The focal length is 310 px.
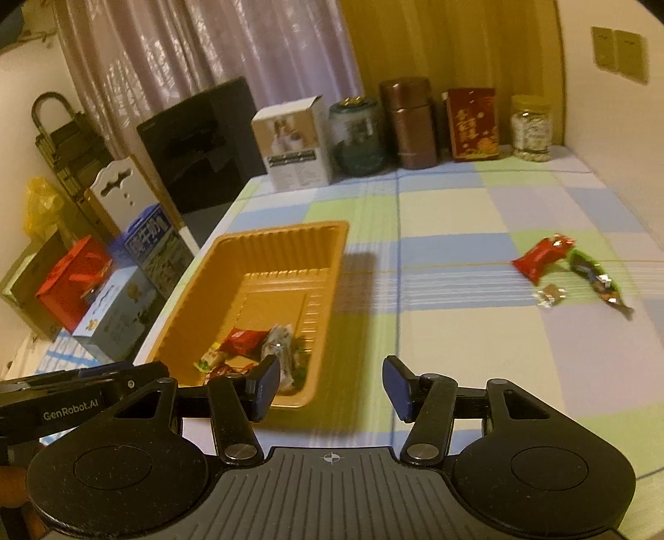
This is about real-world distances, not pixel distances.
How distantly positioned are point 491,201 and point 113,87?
2.156 m

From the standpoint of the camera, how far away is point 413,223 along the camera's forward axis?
0.489 metres

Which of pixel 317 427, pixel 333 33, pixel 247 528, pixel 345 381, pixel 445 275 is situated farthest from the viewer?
pixel 333 33

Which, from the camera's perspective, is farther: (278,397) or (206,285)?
(206,285)

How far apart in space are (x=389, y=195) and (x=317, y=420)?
1.438ft

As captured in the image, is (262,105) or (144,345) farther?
(262,105)

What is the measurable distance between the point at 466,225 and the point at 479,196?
0.099 m

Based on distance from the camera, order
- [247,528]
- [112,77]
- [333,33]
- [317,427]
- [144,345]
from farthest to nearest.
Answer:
[112,77] > [333,33] > [144,345] > [317,427] > [247,528]

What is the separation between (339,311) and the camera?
0.395m

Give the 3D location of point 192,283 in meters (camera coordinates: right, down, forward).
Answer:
(-0.189, -0.007, 0.400)

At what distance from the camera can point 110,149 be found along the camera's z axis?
5.454ft

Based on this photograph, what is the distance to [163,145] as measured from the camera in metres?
0.825

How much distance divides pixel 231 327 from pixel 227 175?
2.157ft

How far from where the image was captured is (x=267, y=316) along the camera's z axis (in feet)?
1.360

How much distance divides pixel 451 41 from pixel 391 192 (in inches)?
15.38

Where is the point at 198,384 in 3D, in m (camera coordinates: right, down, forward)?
(-0.167, 0.123, 0.357)

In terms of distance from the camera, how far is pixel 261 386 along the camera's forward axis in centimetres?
10.3

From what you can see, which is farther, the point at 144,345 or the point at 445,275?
the point at 144,345

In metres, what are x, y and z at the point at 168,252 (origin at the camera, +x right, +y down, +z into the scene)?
(-0.540, -0.120, 0.936)

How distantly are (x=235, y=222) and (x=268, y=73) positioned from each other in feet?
3.721

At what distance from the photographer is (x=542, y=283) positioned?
12.98 inches

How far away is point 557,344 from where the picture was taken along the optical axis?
268mm

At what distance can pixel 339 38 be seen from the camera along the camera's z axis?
1.109 m
